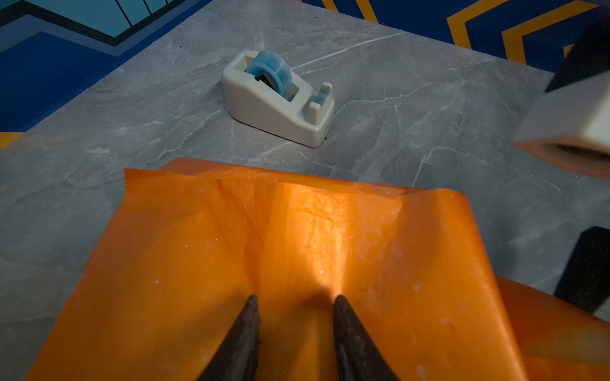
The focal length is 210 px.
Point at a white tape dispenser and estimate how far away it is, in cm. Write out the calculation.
Position in the image: (274, 102)
Endpoints: (222, 74), (333, 115)
Size in the image = √((333 − 222)² + (115 − 74)²) = 118 px
True size ≈ 11.9 cm
Depth = focal length × true size / size in the image = 210 × 11.9 / 118 = 21.2 cm
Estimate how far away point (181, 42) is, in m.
0.32
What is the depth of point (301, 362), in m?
0.09
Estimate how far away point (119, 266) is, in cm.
10.3
